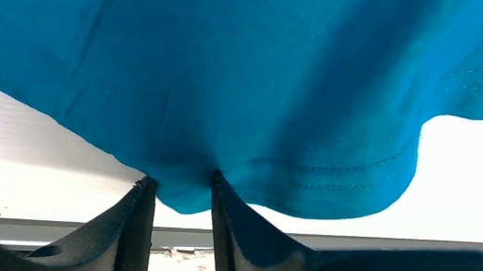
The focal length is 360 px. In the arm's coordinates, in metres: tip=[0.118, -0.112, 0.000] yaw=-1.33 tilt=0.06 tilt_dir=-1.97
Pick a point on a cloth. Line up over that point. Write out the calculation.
Cloth: at (202, 40)
Going straight down, the gripper lands at: (179, 194)
Error right in the picture ≈ 0.007 m
Error up in the picture ≈ 0.080 m
Picture right, in the arm's axes = (cos(yaw), sin(yaw)) = (cos(-1.33), sin(-1.33)) = (0.238, -0.971)
Picture up, in the arm's axes = (-sin(yaw), cos(yaw)) = (0.971, 0.238)
Move = error right × picture right + error up × picture up = 0.007 × (0.238, -0.971) + 0.080 × (0.971, 0.238) = (0.079, 0.012) m
New position = tip + move = (0.118, -0.112) + (0.079, 0.012) = (0.197, -0.100) m
Length of the move = √(0.079² + 0.012²) = 0.080 m
Lined up before the move (within 0.02 m)? 0.080 ≥ 0.02, so no
